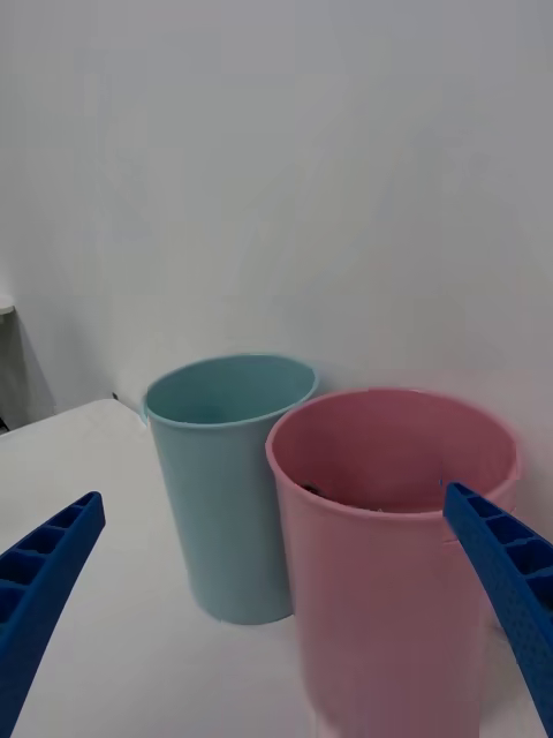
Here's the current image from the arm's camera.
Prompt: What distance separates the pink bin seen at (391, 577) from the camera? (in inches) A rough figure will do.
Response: 10 in

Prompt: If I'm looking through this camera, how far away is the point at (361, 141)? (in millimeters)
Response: 352 mm

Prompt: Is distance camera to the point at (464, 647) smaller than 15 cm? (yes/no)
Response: no

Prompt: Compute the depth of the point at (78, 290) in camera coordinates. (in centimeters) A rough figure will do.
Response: 92 cm

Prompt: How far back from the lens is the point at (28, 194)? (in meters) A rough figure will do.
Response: 0.97 m

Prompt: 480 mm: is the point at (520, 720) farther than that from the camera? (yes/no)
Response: no

